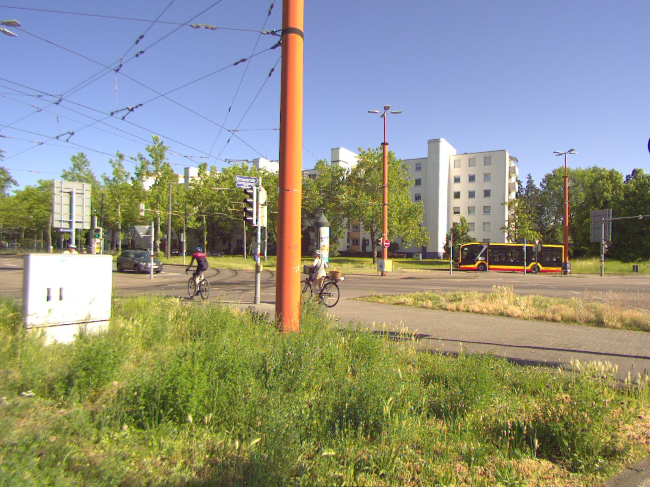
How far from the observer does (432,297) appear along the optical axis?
38.8 feet

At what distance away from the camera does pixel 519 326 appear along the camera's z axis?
26.6ft

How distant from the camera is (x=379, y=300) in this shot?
12.6 metres

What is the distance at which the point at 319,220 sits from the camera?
39.8 m

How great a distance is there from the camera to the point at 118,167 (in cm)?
5280

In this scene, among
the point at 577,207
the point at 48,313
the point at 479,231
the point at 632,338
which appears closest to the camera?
the point at 48,313

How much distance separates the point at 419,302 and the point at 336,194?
4852 centimetres

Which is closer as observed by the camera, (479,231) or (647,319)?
(647,319)

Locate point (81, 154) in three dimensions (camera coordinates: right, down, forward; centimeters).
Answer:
(-3382, -1195, 5817)

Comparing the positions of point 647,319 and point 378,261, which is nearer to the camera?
point 647,319

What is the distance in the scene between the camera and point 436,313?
31.9 ft

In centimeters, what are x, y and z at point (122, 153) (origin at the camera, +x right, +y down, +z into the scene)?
(-2561, -1102, 5273)

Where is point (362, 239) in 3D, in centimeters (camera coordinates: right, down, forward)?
(739, -77, 7710)

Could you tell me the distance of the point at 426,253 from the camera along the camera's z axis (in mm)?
69482

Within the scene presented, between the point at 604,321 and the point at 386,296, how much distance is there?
629 cm

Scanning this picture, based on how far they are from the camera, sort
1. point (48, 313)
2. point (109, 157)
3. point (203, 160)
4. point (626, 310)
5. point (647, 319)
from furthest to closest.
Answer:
point (203, 160) → point (109, 157) → point (626, 310) → point (647, 319) → point (48, 313)

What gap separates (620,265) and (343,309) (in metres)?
52.5

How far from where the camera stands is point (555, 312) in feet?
31.0

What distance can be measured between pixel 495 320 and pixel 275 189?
18.3ft

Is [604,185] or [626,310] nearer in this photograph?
[626,310]

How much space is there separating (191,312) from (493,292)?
8.68 m

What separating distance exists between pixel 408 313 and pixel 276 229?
14.4 ft

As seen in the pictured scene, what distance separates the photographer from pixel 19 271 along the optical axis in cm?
643
